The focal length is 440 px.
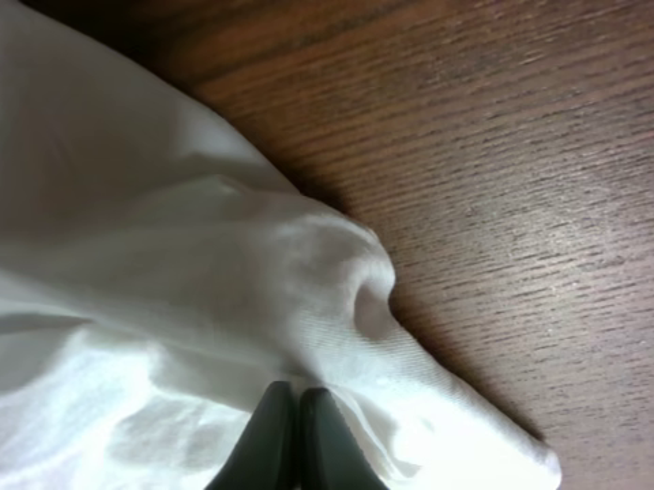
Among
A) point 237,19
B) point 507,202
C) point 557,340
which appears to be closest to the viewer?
point 237,19

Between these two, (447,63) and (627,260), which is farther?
(627,260)

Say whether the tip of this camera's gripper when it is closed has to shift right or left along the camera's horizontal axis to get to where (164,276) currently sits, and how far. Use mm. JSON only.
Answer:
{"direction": "left", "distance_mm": 36}

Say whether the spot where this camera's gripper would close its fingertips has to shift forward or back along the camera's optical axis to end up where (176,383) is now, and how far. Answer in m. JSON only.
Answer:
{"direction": "forward", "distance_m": 0.030}

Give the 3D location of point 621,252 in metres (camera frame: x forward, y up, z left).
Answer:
(0.122, -0.002, -0.078)

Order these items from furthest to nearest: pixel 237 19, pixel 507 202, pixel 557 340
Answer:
1. pixel 557 340
2. pixel 507 202
3. pixel 237 19

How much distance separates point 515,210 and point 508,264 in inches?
0.63

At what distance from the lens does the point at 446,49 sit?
9.8 cm

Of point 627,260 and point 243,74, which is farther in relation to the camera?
point 627,260

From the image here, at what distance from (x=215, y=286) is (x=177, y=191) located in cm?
2.6

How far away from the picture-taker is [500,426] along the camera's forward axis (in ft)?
0.475

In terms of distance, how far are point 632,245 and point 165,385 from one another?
134 mm

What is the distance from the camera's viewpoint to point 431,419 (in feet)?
0.450

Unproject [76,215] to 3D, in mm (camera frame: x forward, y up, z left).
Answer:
(109, 8, 65)

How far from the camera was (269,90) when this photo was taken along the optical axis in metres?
0.101

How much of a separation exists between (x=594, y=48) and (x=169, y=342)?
12.4 cm

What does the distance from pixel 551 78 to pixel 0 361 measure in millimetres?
162

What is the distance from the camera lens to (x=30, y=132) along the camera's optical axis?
0.101 metres

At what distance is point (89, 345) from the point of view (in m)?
0.118

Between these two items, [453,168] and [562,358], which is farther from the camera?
[562,358]

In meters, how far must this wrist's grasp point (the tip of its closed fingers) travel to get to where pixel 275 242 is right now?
0.039

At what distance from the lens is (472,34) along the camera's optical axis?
0.318ft

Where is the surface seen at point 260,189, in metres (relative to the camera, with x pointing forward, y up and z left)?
(0.109, 0.014, 0.016)

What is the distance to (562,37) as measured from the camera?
0.098 m

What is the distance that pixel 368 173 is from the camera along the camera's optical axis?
110mm

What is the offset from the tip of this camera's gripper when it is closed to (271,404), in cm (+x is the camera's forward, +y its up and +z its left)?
(-1.5, 0.5, 0.3)

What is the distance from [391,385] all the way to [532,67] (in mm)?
88
